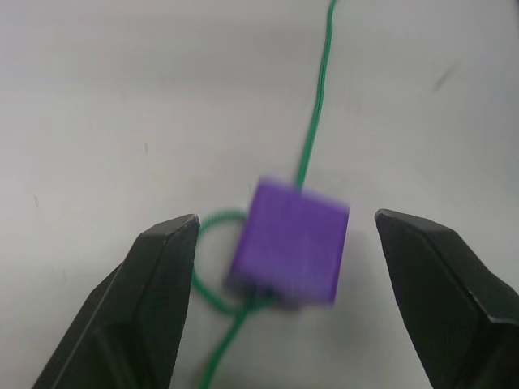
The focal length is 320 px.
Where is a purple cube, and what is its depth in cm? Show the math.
Location: (289, 253)
Opposite edges: (243, 229), (341, 260)
Apparent span = sqrt((341 - 243)^2 + (260 - 229)^2) = 103 px
True span ≈ 3.0 cm
Depth = focal length * true span / apparent span = 320 * 3.0 / 103 = 9.3 cm
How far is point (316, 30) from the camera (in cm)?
16.6
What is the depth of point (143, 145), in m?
0.13
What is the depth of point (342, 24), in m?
0.17
